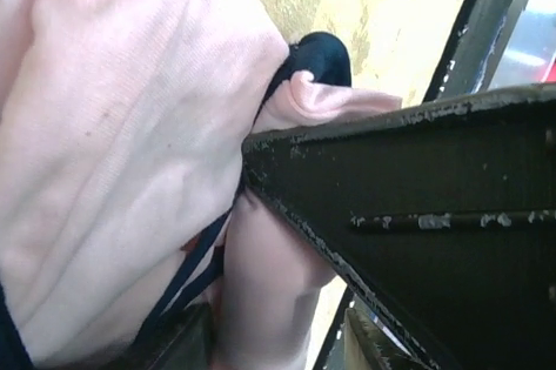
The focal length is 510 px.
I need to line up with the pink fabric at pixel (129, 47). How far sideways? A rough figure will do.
left 2 centimeters
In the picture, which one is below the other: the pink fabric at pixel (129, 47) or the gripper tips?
the gripper tips
